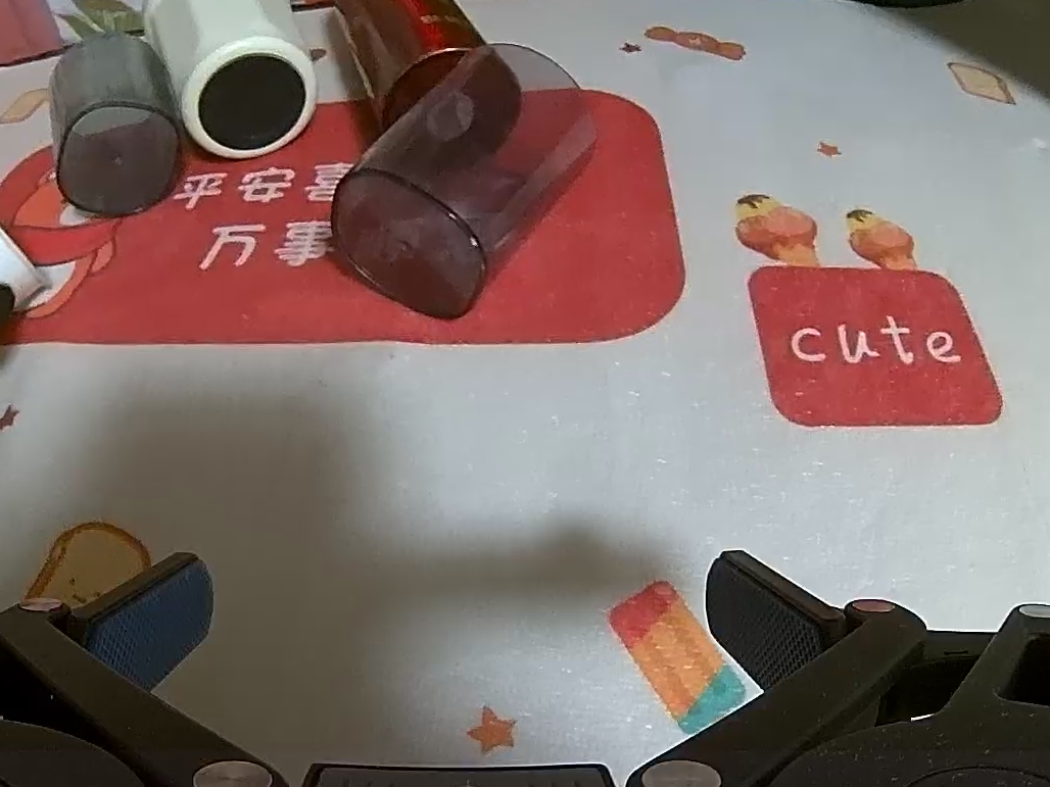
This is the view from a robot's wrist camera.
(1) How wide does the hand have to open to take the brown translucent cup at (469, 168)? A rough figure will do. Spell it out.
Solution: Six centimetres
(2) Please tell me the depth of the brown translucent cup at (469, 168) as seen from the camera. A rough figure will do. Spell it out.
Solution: Twenty-four centimetres
